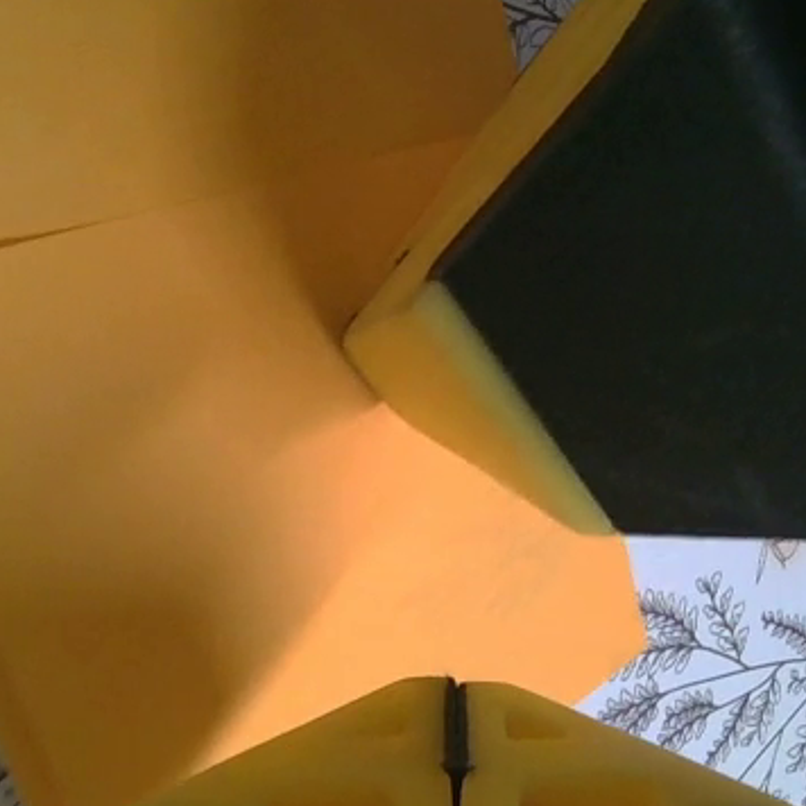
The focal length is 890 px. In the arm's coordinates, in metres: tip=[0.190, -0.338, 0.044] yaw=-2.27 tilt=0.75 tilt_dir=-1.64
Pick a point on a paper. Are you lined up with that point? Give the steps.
Paper: at (216, 546)
Spot straight below the gripper: (317, 653)
Gap right in the image: about -0.014 m
Gap up in the image: about 0.016 m
Image right, in the arm's axes = (cos(yaw), sin(yaw)) = (cos(-2.27), sin(-2.27)) = (-0.644, -0.765)
Image up, in the arm's axes = (-sin(yaw), cos(yaw)) = (0.765, -0.644)
Move = gap right * image right + gap up * image up = -0.014 * (-0.644, -0.765) + 0.016 * (0.765, -0.644) = (0.021, 0.000) m
Goal = tip + move = (0.190, -0.338) + (0.021, 0.000) = (0.211, -0.338) m
Length of the move = sqrt(0.021^2 + 0.000^2) = 0.021 m
Lined up (within 0.02 m)? 0.021 >= 0.02, so no
